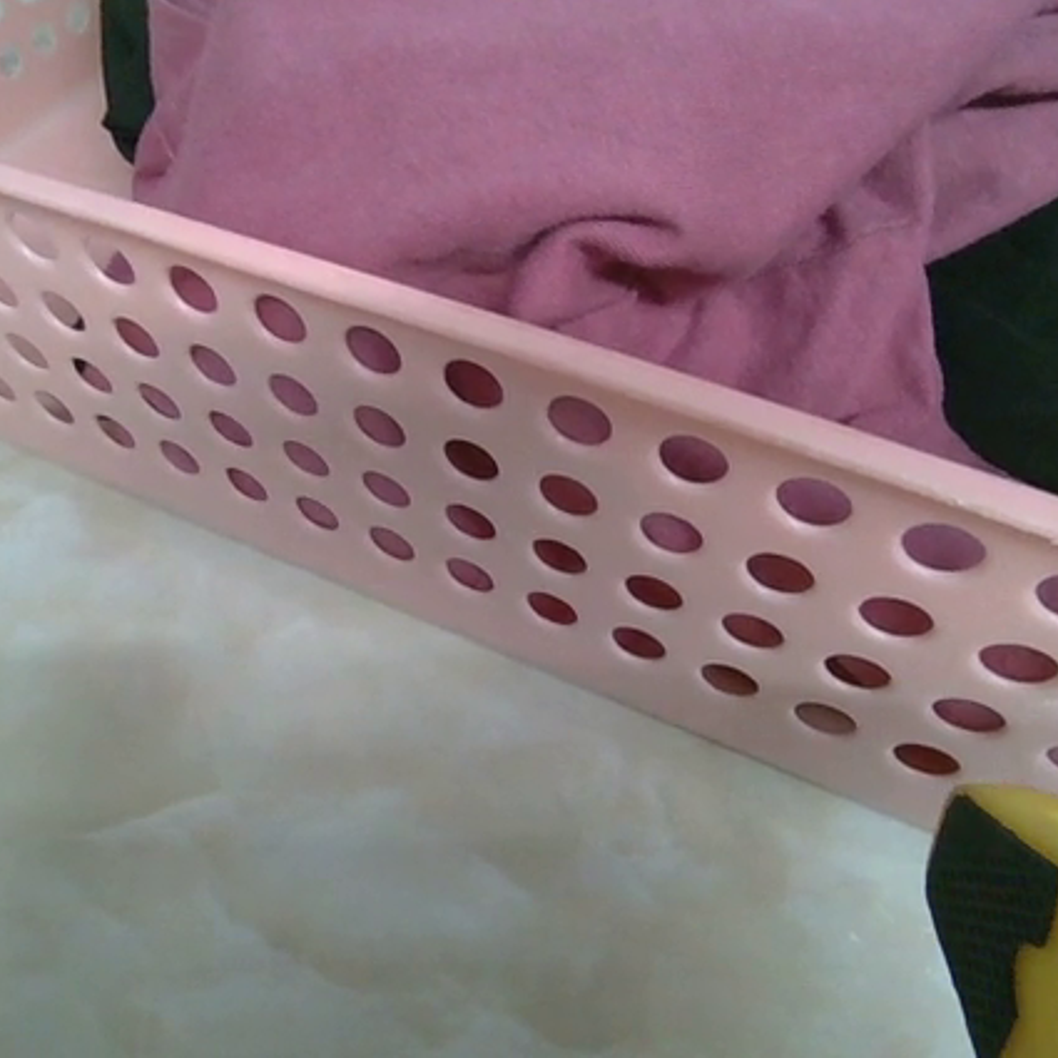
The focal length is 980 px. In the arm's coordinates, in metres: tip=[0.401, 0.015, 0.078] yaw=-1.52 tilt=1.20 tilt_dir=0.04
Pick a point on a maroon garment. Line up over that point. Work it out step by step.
Maroon garment: pixel (653, 88)
Spot straight below the gripper: (434, 1009)
Error right in the picture ≈ 0.026 m
Error up in the picture ≈ 0.085 m
Picture right, in the arm's axes = (cos(yaw), sin(yaw)) = (cos(-1.52), sin(-1.52)) = (0.051, -0.999)
Picture up, in the arm's axes = (-sin(yaw), cos(yaw)) = (0.999, 0.051)
Move = error right * picture right + error up * picture up = 0.026 * (0.051, -0.999) + 0.085 * (0.999, 0.051) = (0.086, -0.022) m
Goal = tip + move = (0.401, 0.015) + (0.086, -0.022) = (0.487, -0.007) m
Distance to move = sqrt(0.086^2 + (-0.022)^2) = 0.089 m
Lined up to begin with (within 0.02 m)? 0.089 >= 0.02, so no
